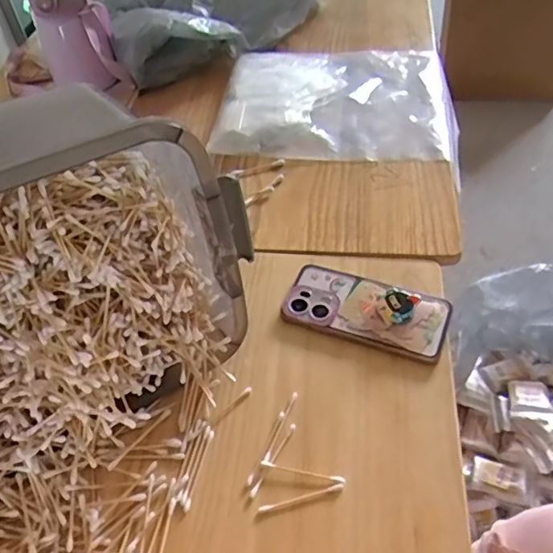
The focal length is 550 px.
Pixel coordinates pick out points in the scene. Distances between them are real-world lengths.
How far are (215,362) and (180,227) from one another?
0.427 feet

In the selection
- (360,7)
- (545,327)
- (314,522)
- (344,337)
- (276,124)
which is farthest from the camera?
(360,7)

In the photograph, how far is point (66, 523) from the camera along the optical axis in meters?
0.44

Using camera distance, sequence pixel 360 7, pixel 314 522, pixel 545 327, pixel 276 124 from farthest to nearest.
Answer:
pixel 360 7 > pixel 545 327 > pixel 276 124 > pixel 314 522

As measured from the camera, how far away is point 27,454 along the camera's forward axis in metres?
0.45

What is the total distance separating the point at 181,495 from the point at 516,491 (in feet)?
1.83

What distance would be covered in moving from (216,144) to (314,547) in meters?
0.53

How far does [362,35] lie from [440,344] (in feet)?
2.28

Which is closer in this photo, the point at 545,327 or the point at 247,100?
the point at 247,100

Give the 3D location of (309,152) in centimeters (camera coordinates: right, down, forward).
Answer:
(4.6, -17.0, 75.6)

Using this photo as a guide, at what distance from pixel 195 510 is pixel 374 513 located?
14.4 centimetres

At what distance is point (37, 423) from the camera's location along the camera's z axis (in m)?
0.46

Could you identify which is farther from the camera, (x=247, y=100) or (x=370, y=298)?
(x=247, y=100)

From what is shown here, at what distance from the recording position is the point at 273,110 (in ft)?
2.59

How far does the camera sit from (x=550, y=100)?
1.83 meters

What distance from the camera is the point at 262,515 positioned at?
0.44 meters

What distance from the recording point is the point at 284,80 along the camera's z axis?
2.838 ft

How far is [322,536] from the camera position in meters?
0.43

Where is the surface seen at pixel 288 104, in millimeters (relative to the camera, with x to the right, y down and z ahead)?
(18, -251, 807)

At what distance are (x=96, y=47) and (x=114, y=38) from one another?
0.140 ft

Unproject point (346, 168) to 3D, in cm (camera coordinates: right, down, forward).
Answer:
(9.4, -14.5, 74.1)

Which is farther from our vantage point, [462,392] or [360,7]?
[360,7]

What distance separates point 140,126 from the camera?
390 mm
